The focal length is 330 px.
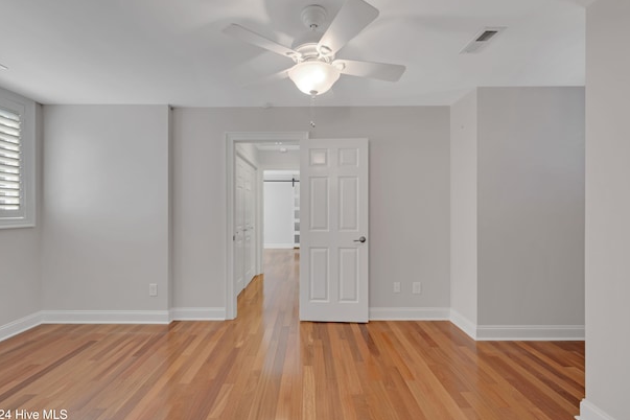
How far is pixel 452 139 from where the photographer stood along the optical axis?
389 cm

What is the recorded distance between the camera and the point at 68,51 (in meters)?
2.49

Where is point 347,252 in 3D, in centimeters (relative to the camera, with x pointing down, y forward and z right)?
(50, 387, 38)

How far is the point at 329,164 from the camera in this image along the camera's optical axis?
3873mm

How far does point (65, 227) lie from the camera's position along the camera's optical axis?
373 centimetres

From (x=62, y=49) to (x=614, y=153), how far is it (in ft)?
12.2

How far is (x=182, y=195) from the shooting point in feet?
12.7

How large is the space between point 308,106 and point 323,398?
3.01 metres

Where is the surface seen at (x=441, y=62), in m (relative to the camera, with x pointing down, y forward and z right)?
(-1.23, 2.77, 1.05)

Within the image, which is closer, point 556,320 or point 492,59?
point 492,59

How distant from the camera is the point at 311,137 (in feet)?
13.0

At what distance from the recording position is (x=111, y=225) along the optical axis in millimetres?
3741

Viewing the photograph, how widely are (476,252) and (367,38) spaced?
231 cm

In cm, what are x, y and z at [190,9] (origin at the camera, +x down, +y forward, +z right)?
(-121, 199, -75)

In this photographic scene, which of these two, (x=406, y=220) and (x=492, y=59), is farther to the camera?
(x=406, y=220)

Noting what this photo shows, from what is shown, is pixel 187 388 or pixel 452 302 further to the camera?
pixel 452 302

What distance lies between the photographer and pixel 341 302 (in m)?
3.84

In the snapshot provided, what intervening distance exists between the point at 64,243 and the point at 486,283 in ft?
15.2

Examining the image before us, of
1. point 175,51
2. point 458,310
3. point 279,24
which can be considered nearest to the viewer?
point 279,24

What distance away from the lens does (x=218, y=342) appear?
320cm

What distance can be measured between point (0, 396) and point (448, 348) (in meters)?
3.53

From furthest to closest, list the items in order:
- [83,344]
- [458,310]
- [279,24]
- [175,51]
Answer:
1. [458,310]
2. [83,344]
3. [175,51]
4. [279,24]

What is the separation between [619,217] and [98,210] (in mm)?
4556
